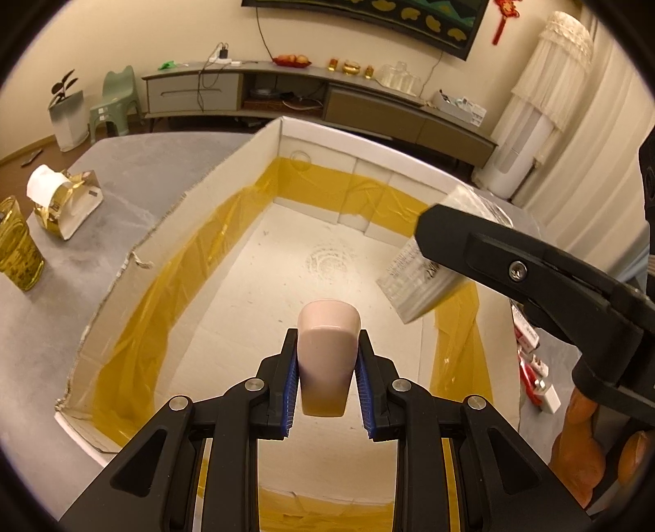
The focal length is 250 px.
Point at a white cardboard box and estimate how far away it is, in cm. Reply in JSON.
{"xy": [311, 135], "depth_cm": 23.3}
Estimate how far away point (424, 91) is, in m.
1.31
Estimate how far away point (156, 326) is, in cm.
13.3
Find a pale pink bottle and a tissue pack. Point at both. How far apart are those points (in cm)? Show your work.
Pale pink bottle: at (328, 360), depth ≈ 9.5 cm
Tissue pack: at (426, 282), depth ≈ 8.7 cm
Gap across the image ≈ 4.7 cm
Depth gap = 9.5 − 8.7 = 0.8 cm
Total distance = √(gap across the image² + depth gap²) = √(4.7² + 0.8²) = 4.8 cm
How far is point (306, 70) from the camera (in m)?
1.08
